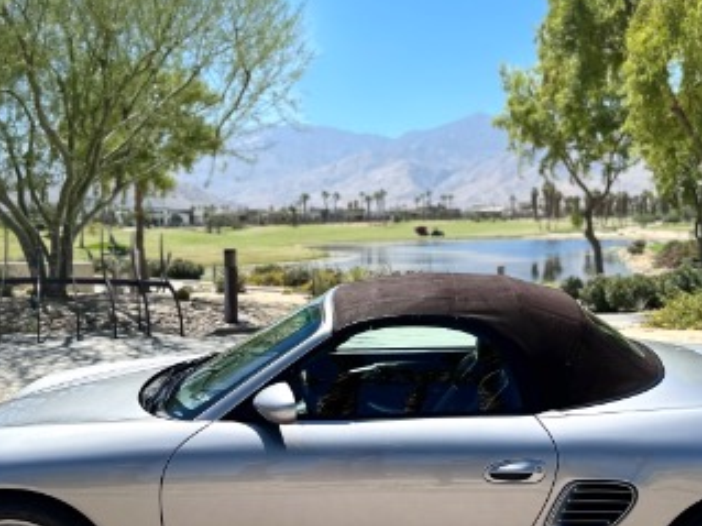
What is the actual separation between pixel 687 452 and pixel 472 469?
726mm

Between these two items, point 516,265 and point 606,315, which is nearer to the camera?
point 606,315

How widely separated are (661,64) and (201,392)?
16858 mm

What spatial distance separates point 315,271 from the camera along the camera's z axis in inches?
1200

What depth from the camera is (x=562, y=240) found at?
72.3 metres

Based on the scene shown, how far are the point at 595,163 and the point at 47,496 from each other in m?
29.5

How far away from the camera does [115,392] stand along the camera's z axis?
4.09 metres

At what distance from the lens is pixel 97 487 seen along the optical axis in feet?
11.2

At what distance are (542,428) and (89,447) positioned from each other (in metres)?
1.56

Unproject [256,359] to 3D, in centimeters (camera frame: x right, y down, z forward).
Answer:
(-36, 37, 383)

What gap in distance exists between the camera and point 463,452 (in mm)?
3298

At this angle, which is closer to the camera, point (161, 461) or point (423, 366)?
point (161, 461)

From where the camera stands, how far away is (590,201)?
31.3 m

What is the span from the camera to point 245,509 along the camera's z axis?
335cm

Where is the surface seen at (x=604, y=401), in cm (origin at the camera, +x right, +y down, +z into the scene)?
(90, 49, 348)

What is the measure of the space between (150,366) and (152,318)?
11615 millimetres

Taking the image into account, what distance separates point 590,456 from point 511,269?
113 ft

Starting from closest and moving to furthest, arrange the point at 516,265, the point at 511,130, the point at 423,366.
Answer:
the point at 423,366 < the point at 511,130 < the point at 516,265

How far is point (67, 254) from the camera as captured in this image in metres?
18.0

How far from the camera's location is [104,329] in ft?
48.9

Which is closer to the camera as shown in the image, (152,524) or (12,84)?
(152,524)

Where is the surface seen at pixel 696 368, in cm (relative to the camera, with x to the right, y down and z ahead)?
(142, 43, 401)

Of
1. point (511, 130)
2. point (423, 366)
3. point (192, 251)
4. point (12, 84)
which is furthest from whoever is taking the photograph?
point (192, 251)
